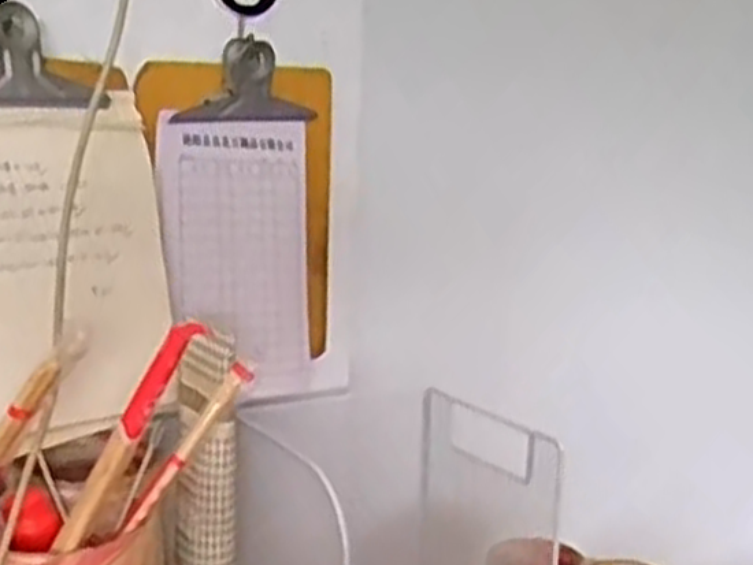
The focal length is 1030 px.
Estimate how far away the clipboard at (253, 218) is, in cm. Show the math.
Endpoints: (234, 36), (274, 399)
Actual size ~ 24.8 cm
Size in pixels = sqrt((274 - 234)**2 + (399 - 36)**2) = 365 px
Depth = focal length * actual size / size in pixels = 1030 * 24.8 / 365 = 70.0 cm
